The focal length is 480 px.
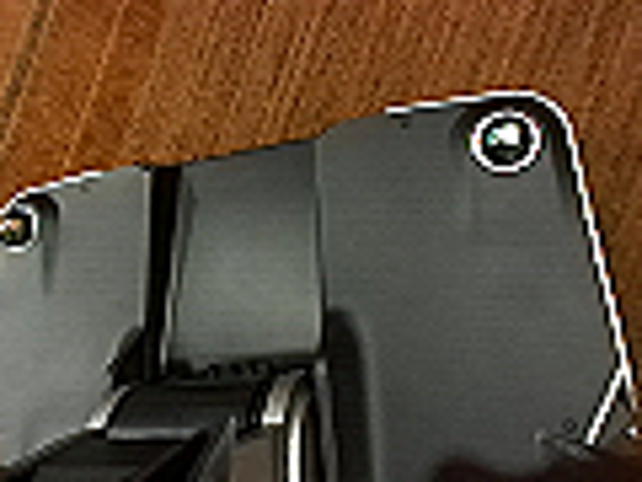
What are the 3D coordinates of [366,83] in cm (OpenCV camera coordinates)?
(7.1, -24.6, 74.9)

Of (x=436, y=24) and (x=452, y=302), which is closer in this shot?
(x=452, y=302)

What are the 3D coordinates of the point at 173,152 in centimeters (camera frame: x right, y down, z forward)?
(-25.4, -15.3, 83.2)

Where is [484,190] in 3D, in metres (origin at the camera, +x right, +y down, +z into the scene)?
(0.138, -0.043, 0.408)

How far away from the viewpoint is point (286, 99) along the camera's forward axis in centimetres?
78.4

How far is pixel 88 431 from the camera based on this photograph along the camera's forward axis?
1.173ft

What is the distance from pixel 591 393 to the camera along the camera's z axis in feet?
1.179

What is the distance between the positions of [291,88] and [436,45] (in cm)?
23.3

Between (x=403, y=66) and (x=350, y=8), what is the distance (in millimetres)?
136

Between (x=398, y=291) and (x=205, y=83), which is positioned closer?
(x=398, y=291)

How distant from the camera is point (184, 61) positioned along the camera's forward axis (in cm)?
84.5

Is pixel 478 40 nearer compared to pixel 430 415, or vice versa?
pixel 430 415

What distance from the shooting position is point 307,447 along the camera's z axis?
0.349 m

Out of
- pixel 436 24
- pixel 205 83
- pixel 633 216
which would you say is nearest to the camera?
pixel 633 216

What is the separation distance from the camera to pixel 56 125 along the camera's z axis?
3.007 feet

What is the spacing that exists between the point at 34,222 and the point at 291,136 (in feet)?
1.266

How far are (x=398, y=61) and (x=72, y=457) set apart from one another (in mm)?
657

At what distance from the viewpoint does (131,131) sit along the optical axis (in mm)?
864

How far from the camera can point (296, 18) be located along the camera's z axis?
79.1 centimetres

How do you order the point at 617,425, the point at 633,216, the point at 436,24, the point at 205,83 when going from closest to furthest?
the point at 617,425, the point at 633,216, the point at 436,24, the point at 205,83

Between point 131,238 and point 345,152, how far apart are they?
24.8 cm

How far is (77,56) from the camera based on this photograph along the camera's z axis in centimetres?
92.0

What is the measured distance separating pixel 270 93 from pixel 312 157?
342 mm
